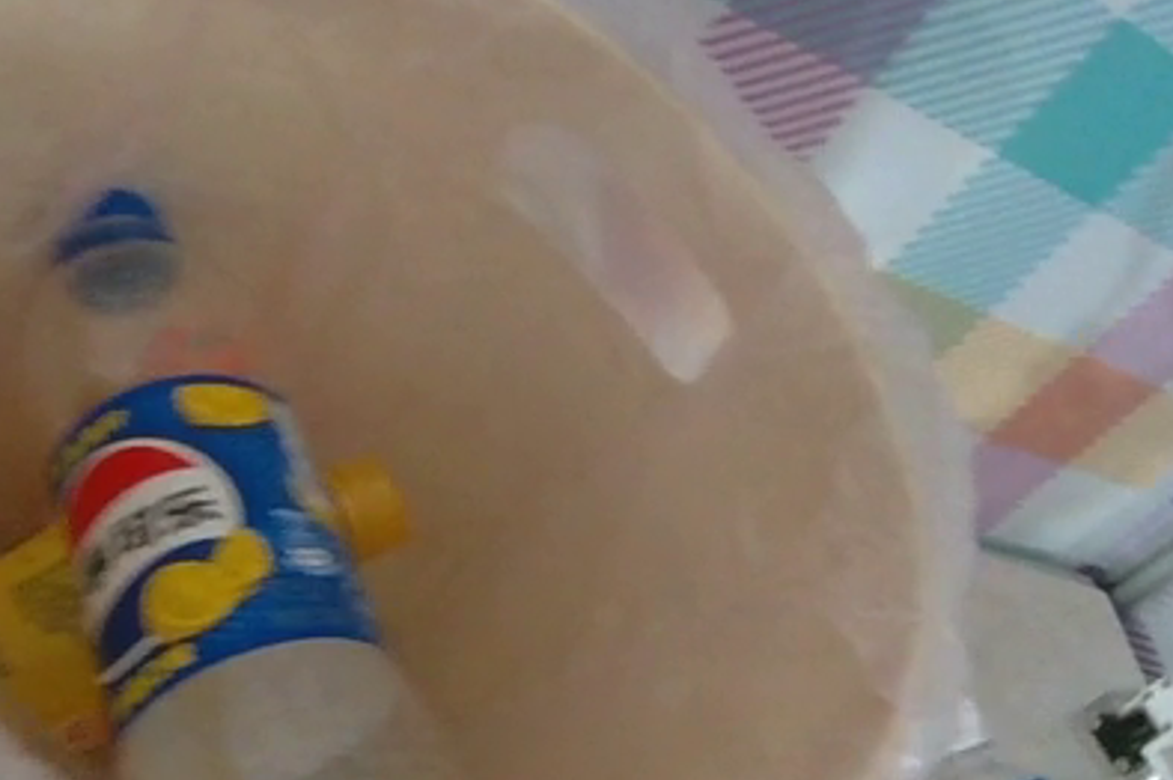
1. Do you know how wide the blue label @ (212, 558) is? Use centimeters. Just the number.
5.2
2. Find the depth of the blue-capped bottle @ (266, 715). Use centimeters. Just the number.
21.7
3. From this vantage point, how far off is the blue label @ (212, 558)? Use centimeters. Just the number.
23.4
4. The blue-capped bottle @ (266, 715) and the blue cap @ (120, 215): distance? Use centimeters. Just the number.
17.1
